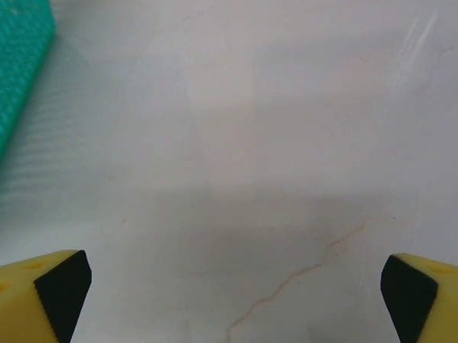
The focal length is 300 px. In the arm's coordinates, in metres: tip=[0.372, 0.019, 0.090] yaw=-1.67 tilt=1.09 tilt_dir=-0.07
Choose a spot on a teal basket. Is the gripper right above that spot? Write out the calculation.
Teal basket: pixel (22, 23)
Where the gripper would land: (241, 309)
Offset right in the picture ≈ -0.172 m
Offset up in the picture ≈ 0.197 m
Picture right, in the arm's axes = (cos(yaw), sin(yaw)) = (cos(-1.67), sin(-1.67)) = (-0.099, -0.995)
Picture up, in the arm's axes = (-sin(yaw), cos(yaw)) = (0.995, -0.099)
Move = offset right * picture right + offset up * picture up = -0.172 * (-0.099, -0.995) + 0.197 * (0.995, -0.099) = (0.213, 0.152) m
Goal = tip + move = (0.372, 0.019) + (0.213, 0.152) = (0.585, 0.171) m
Distance to move = sqrt(0.213^2 + 0.152^2) = 0.262 m
Lined up (within 0.02 m)? 0.262 >= 0.02, so no
